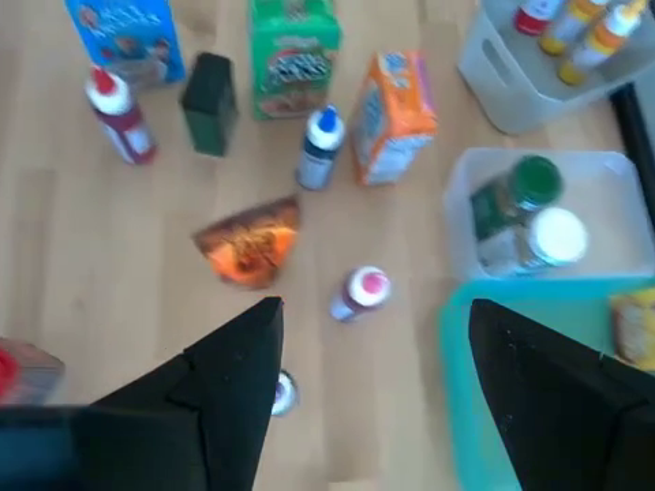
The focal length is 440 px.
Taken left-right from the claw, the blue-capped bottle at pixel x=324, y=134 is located 2.3cm to the left.
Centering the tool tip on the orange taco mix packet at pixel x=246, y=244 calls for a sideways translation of 8.1cm to the left.
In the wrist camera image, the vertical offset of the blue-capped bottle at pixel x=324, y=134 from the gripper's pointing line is 1.1cm up.
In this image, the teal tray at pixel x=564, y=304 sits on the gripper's right.
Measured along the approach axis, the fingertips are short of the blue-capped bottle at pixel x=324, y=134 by 27.0cm.
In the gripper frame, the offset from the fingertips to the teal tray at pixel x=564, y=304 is 22.0cm to the right, 16.4cm down and 30.7cm forward.
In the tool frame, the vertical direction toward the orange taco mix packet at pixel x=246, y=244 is down.
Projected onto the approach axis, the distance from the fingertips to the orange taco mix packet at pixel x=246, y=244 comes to 21.8cm.
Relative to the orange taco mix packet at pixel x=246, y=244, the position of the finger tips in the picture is lower.
